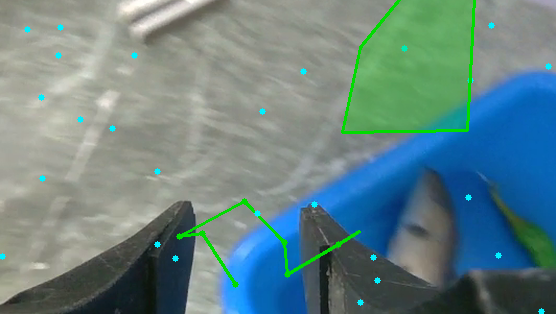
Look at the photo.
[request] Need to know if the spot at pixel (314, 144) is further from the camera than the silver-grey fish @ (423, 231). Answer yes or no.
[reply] yes
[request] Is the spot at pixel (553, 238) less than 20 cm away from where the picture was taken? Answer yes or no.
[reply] no
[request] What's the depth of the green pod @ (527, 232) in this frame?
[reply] 41.9 cm
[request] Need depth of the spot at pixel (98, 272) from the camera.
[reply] 8.9 cm
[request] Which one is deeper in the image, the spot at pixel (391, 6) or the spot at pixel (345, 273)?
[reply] the spot at pixel (391, 6)
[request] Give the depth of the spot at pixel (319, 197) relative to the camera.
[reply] 30.0 cm
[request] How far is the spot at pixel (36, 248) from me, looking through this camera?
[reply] 38.8 cm
